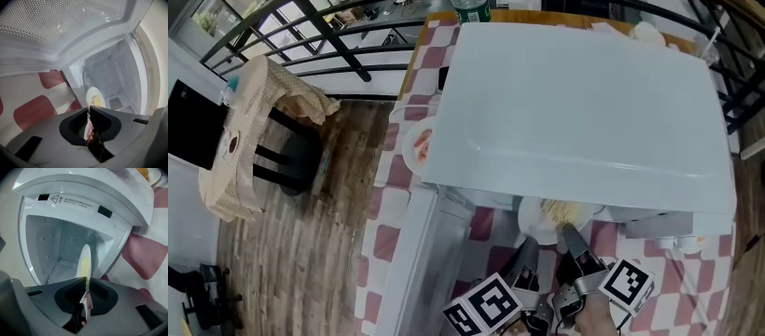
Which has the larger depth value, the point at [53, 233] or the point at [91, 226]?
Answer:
the point at [53, 233]
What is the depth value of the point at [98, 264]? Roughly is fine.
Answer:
about 12 cm
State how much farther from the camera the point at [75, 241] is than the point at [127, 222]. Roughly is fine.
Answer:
about 29 cm
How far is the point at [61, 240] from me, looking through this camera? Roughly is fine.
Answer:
about 34 cm
